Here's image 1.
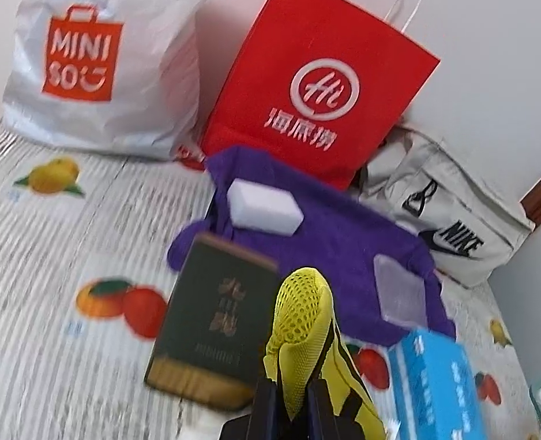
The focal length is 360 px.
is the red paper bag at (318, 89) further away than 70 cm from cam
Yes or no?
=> No.
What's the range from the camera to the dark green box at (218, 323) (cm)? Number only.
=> 23.7
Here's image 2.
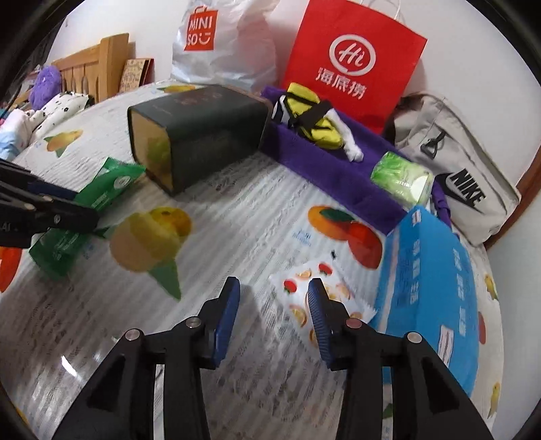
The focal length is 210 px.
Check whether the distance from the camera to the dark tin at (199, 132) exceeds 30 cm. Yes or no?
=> No.
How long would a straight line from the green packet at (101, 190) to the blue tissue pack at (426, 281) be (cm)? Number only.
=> 24.3
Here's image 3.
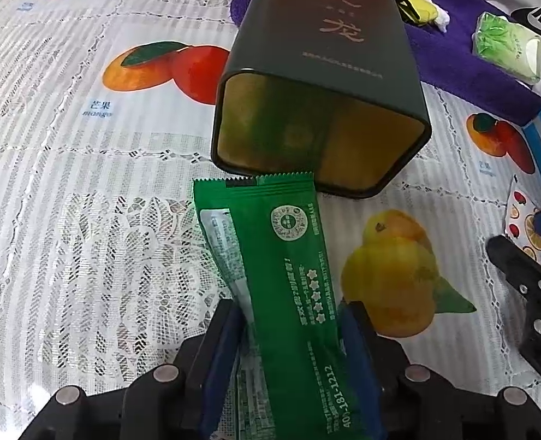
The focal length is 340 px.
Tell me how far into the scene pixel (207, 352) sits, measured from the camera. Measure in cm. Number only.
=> 8.5
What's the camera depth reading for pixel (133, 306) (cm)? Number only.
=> 12.0
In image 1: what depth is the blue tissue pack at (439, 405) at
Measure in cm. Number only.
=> 27.7
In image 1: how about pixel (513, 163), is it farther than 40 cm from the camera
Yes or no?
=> Yes.
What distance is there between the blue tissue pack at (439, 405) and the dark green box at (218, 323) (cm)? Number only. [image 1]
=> 22.7
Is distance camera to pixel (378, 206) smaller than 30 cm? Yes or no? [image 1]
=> No.
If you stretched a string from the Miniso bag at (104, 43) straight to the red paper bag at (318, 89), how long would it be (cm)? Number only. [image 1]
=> 25.7
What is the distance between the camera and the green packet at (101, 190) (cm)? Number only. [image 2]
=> 12.3
